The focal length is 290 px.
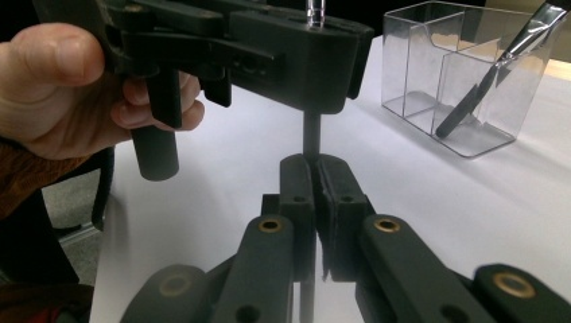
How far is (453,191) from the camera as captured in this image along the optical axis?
0.22 meters

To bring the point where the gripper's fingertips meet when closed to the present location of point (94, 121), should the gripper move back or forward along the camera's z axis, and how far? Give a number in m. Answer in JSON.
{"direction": "forward", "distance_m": 0.058}

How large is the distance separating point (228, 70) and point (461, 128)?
21.8 centimetres

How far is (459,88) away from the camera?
227 millimetres

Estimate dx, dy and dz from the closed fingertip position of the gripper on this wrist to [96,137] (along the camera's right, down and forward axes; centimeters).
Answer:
(-12.2, -2.0, 6.3)

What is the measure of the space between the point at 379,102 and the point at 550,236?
20.9 cm

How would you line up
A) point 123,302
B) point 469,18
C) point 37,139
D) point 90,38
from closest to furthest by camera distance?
point 90,38 → point 37,139 → point 123,302 → point 469,18

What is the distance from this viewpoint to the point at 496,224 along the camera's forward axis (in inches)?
7.67

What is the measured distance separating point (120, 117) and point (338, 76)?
0.11m

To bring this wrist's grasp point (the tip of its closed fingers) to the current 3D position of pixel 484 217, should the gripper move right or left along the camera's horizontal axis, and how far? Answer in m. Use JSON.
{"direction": "right", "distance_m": 0.129}

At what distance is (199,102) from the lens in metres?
0.17

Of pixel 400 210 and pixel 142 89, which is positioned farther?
pixel 400 210

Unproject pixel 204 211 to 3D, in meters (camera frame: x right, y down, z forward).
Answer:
(-0.070, 0.044, 0.253)

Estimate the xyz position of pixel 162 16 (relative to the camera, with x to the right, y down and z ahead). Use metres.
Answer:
(-0.041, -0.048, 0.096)

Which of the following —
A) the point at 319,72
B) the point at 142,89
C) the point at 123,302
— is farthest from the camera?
the point at 123,302

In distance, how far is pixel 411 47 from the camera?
262 mm

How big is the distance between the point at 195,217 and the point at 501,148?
0.885 ft

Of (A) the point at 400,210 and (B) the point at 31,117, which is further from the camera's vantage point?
(A) the point at 400,210

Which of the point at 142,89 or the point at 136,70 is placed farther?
the point at 142,89

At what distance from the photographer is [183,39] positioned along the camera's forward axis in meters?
0.09

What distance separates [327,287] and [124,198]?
0.22 metres

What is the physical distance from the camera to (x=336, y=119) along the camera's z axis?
335 millimetres

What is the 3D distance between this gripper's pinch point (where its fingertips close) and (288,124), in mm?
236

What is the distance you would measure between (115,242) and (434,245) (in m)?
0.24

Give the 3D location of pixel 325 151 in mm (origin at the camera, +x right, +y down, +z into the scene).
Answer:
(40, -10, 291)

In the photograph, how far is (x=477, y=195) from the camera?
0.709 ft

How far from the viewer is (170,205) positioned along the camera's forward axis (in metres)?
0.27
